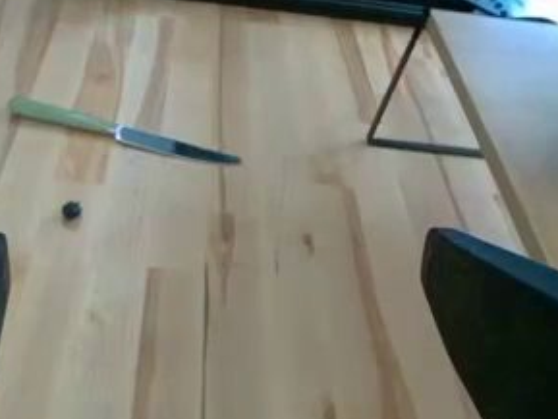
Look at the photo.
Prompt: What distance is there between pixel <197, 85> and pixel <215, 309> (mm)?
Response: 267 millimeters

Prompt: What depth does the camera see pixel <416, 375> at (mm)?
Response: 464 millimeters

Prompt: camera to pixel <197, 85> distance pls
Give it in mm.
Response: 634 millimeters

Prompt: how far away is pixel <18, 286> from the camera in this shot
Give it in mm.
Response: 431 millimeters

